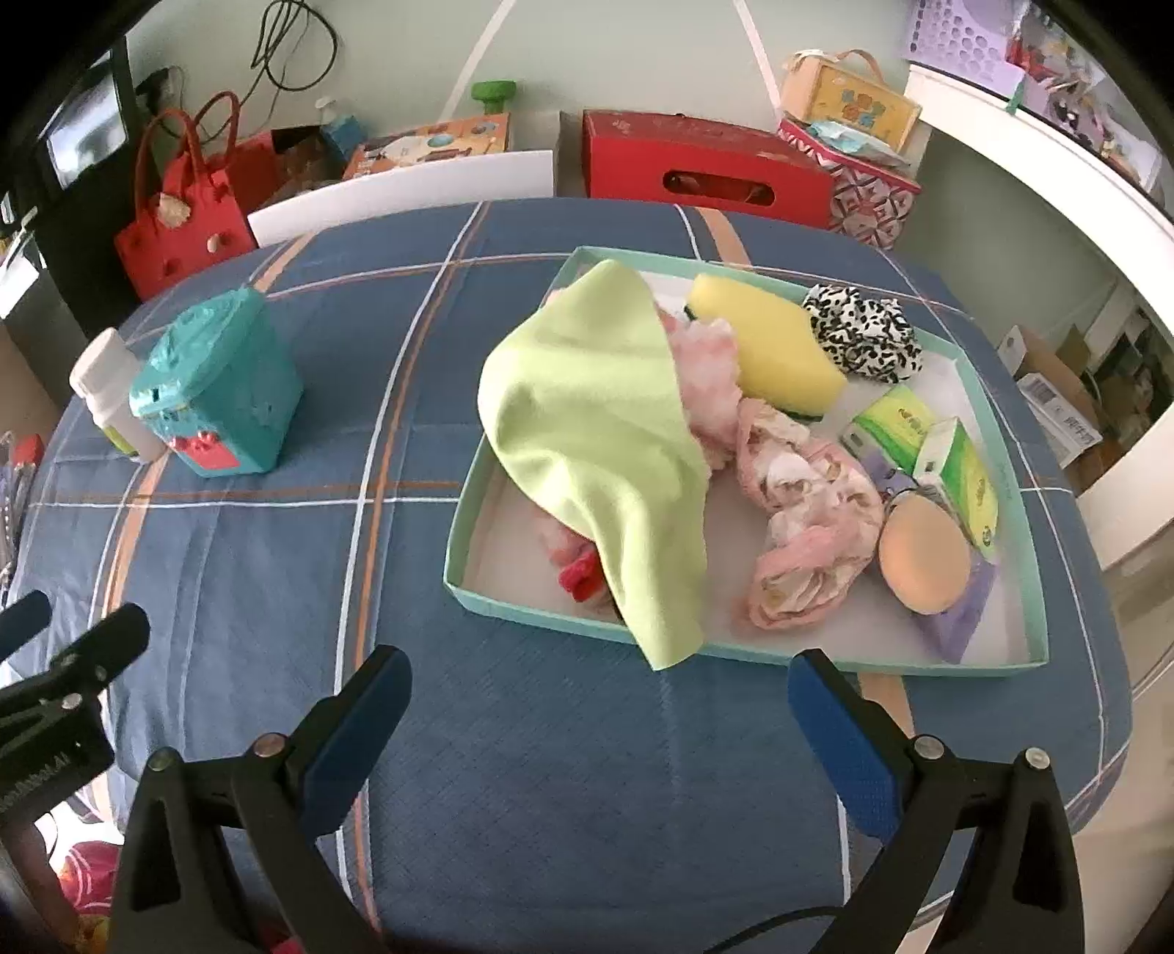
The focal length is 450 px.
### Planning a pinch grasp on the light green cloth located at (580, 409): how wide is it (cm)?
Approx. 6.0 centimeters

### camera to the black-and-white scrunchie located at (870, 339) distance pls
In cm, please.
Approx. 21.8 centimeters

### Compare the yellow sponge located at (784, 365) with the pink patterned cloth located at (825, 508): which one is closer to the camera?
The pink patterned cloth

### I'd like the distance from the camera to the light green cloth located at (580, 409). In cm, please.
Approx. 14.1 centimeters

